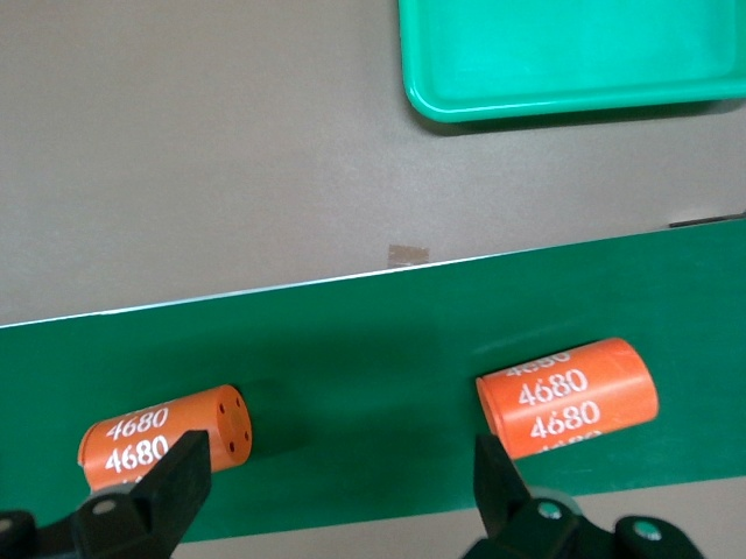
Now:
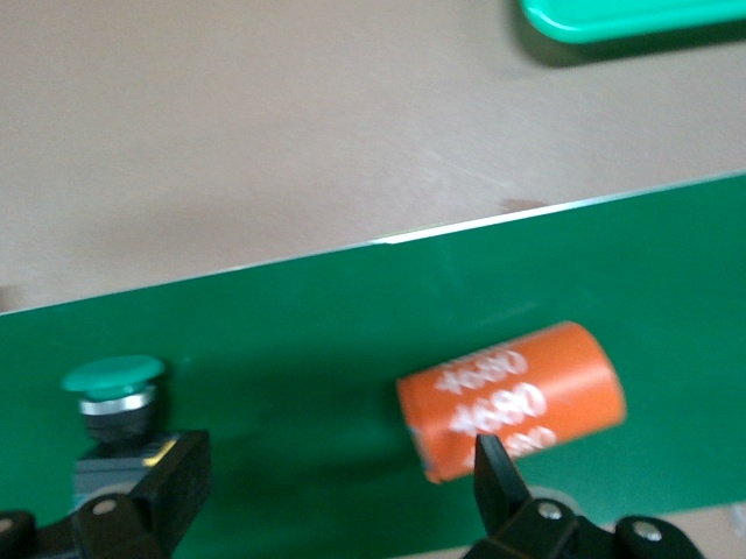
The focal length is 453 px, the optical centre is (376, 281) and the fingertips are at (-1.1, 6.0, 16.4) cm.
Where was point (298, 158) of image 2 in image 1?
[223, 203]
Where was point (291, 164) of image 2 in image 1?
[216, 207]
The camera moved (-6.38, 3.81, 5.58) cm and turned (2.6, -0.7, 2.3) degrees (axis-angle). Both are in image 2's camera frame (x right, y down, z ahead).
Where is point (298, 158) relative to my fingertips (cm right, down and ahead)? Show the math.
In image 1: (223, 203)
Lens distortion: small
Corrected for the turn = (223, 203) rotated by (-2.6, 0.7, -2.3) degrees = (228, 230)
Parallax in y = 230 - 158 = 72 px
Pixels from centre = 230 - 281 = -51 px
Depth = (focal length * move down - pixels from centre * move ahead) / parallax = (453 * 3.81 - (-51) * 5.58) / 72 = (1725.93 - (-284.58)) / 72 = 2010.51 / 72 = 27.9 cm
Right of the camera = (x - centre x) * depth / focal length = (298 - 376) * 27.9 / 453 = -4.8 cm
Down from the camera = (y - centre y) * depth / focal length = (158 - 281) * 27.9 / 453 = -7.6 cm
From the fingertips = (right, down, depth) - fingertips = (-4.8, -7.6, 27.9) - (-1.1, 6.0, 16.4) = (-3.7, -13.6, 11.5) cm
Would the fingertips close on that exact spot? no
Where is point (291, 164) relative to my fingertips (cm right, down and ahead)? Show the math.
In image 1: (216, 207)
Lens distortion: small
Corrected for the turn = (216, 207) rotated by (-2.6, 0.7, -2.3) degrees = (221, 235)
Parallax in y = 235 - 164 = 71 px
Pixels from centre = 235 - 281 = -46 px
Depth = (focal length * move down - pixels from centre * move ahead) / parallax = (453 * 3.81 - (-46) * 5.58) / 71 = (1725.93 - (-256.68)) / 71 = 1982.61 / 71 = 27.9 cm
Right of the camera = (x - centre x) * depth / focal length = (291 - 376) * 27.9 / 453 = -5.2 cm
Down from the camera = (y - centre y) * depth / focal length = (164 - 281) * 27.9 / 453 = -7.2 cm
From the fingertips = (right, down, depth) - fingertips = (-5.2, -7.2, 27.9) - (-1.1, 6.0, 16.4) = (-4.1, -13.2, 11.5) cm
Would the fingertips close on that exact spot? no
